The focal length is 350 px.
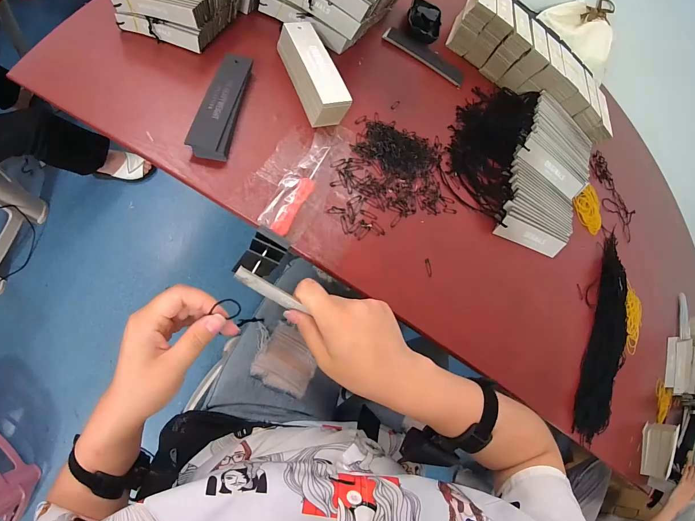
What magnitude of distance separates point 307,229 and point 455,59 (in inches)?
15.62

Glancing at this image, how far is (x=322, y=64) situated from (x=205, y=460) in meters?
0.473

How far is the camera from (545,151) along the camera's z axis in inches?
16.34

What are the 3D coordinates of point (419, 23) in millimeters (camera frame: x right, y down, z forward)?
(130, -367, 455)

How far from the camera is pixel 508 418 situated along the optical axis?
0.977 ft

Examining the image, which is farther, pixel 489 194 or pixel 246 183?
pixel 489 194

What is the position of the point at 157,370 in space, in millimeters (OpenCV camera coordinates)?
(-137, 81, 221)

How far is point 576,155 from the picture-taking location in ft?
1.473

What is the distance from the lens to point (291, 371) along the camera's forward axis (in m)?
0.471

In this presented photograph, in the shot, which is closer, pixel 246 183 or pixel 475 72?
pixel 246 183

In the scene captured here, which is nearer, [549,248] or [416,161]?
[416,161]

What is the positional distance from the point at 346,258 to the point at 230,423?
317 mm

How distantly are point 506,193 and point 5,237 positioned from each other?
1.248 metres

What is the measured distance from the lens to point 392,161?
0.377m

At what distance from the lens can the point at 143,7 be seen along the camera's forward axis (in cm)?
26.2

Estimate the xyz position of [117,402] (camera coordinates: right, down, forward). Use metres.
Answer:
(-0.173, 0.111, 0.212)

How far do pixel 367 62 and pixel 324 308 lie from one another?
0.328 meters

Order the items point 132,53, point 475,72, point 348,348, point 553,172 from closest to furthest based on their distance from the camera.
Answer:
point 348,348 → point 132,53 → point 553,172 → point 475,72

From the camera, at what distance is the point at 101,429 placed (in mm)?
208

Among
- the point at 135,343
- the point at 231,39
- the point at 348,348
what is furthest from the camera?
the point at 231,39

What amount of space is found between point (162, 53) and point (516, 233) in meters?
0.479

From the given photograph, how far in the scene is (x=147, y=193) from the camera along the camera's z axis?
998mm

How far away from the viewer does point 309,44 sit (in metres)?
0.328
